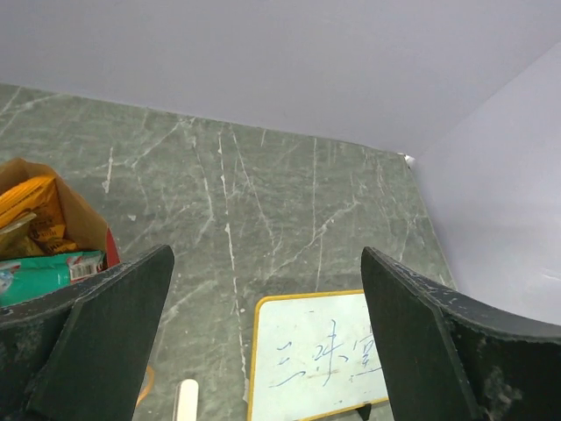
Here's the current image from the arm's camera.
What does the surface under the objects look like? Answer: Dark grey-green with pale marble-like veins
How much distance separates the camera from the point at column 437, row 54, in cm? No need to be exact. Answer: Approximately 75 cm.
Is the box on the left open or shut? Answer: The box is open.
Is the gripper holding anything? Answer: No, the gripper's fingers are apart with nothing held between them.
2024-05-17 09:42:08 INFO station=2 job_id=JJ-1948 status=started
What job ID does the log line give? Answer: The job ID in the log line is JJ-1948.
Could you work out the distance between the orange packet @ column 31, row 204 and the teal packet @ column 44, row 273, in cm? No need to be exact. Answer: Approximately 10 cm.
